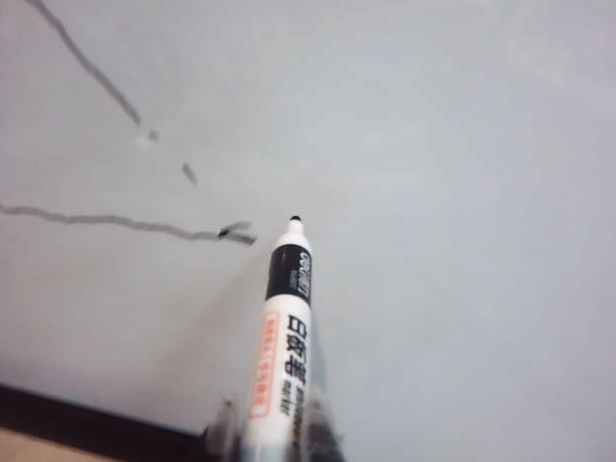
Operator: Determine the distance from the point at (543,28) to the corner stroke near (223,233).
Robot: Around 19.1 centimeters.
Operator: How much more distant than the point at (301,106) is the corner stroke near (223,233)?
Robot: 4.7 centimeters farther.
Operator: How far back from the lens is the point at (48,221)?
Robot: Looks like 31.6 centimeters.
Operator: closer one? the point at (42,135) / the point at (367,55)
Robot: It looks like the point at (367,55) is nearer.
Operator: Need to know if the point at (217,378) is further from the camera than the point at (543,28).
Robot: yes
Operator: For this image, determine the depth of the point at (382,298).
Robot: It's 26.1 centimeters away.
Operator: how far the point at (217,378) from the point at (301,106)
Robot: Best guess: 20.5 centimeters.
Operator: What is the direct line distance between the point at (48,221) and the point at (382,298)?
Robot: approx 23.1 centimeters
